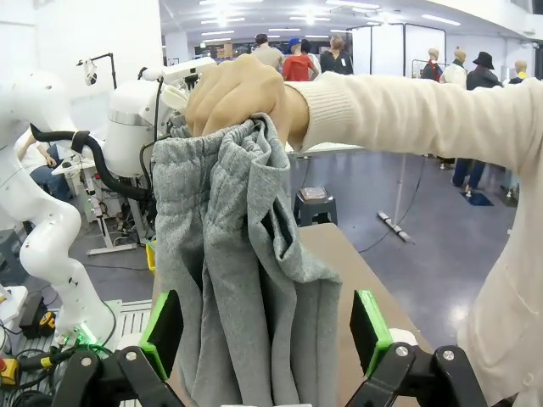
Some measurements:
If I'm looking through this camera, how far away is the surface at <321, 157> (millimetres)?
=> 4296
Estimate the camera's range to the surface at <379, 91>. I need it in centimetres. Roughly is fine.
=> 32
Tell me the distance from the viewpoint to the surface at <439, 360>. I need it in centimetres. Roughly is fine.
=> 8
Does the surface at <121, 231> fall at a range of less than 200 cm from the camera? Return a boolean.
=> false
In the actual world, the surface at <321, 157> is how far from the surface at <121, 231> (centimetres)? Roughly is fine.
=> 285
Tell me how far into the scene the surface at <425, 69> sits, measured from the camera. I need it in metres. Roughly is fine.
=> 3.59
